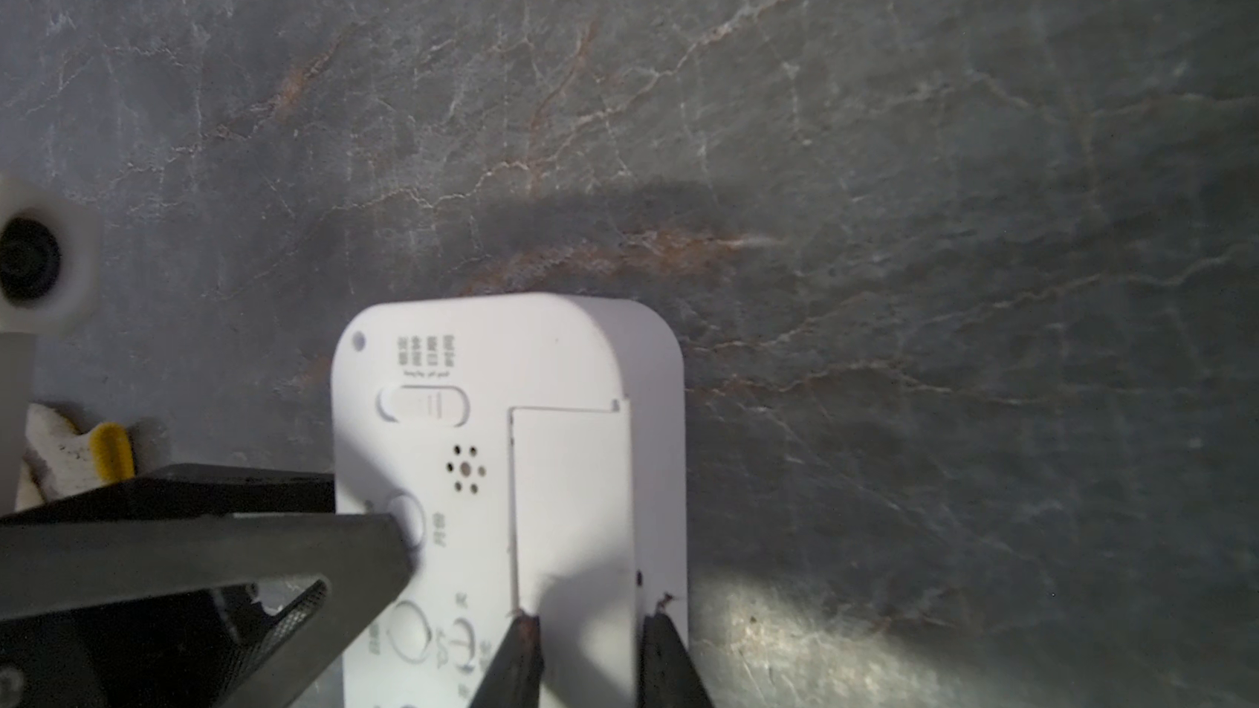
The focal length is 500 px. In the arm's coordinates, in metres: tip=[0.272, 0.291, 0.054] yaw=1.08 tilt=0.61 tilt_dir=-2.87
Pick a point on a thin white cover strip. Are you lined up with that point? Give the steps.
Thin white cover strip: pixel (576, 500)
Spot straight below the gripper: (588, 648)
Gap right in the picture ≈ 0.000 m
Gap up in the picture ≈ 0.028 m
Picture right, in the arm's axes = (cos(yaw), sin(yaw)) = (cos(1.08), sin(1.08)) = (0.471, 0.882)
Picture up, in the arm's axes = (-sin(yaw), cos(yaw)) = (-0.882, 0.471)
Move = gap right * picture right + gap up * picture up = 0.000 * (0.471, 0.882) + 0.028 * (-0.882, 0.471) = (-0.025, 0.013) m
Goal = tip + move = (0.272, 0.291) + (-0.025, 0.013) = (0.247, 0.304) m
Length of the move = sqrt((-0.025)^2 + 0.013^2) = 0.028 m
Lined up (within 0.02 m)? 0.028 >= 0.02, so no
